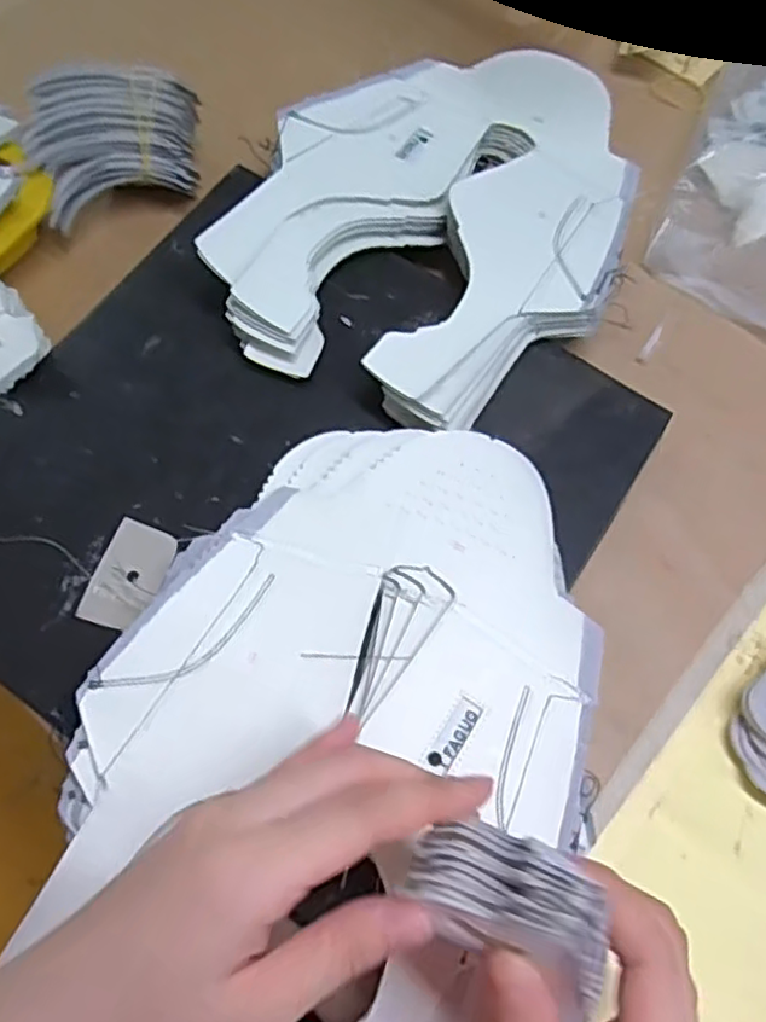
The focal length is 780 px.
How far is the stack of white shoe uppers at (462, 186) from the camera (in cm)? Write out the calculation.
Edges: (194, 241), (625, 239)
Physical size ≈ 24.7 cm
Apparent size = √((625 − 194)² + (241 − 239)²) = 431 px
Depth = focal length × physical size / apparent size = 780 × 24.7 / 431 = 44.7 cm
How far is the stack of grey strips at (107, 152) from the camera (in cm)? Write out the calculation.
Edges: (20, 142), (196, 142)
Physical size ≈ 10.4 cm
Apparent size = 196 − 20 = 176 px
Depth = focal length × physical size / apparent size = 780 × 10.4 / 176 = 46.1 cm
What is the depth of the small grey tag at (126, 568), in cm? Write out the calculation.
Edges: (155, 528), (102, 626)
Physical size ≈ 5.4 cm
Apparent size = √((155 − 102)² + (626 − 528)²) = 111 px
Depth = focal length × physical size / apparent size = 780 × 5.4 / 111 = 37.9 cm
